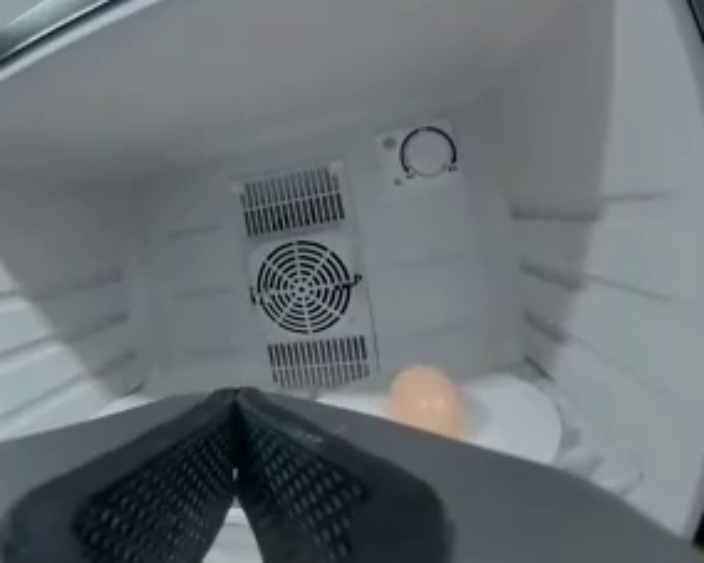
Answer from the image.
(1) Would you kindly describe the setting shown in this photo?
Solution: It is the inside of a pale, empty-shelved compartment that looks like a small fridge.
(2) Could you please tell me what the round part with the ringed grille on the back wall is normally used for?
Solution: Letting air circulate
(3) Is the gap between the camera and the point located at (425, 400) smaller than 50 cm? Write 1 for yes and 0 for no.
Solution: 1
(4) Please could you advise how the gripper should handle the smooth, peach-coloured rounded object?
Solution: Grip it gently, without squeezing hard
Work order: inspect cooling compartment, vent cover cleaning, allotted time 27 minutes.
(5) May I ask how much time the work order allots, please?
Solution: 27 minutes
